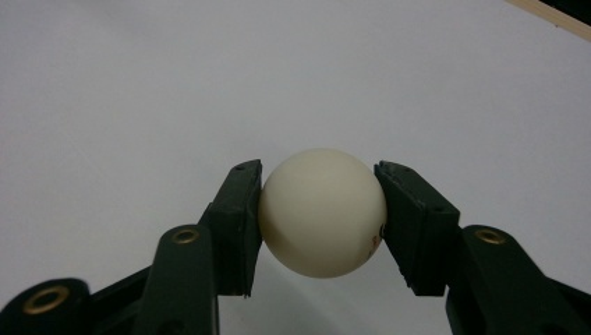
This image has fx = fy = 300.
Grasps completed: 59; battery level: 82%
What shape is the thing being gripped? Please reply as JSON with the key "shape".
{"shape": "sphere"}
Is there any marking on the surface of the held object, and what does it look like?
A small reddish-brown mark
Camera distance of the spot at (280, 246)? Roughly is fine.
~84 mm
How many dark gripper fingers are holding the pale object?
Two
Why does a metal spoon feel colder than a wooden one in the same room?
Metal conducts heat away from your hand faster than wood does.
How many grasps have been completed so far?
59 grasps
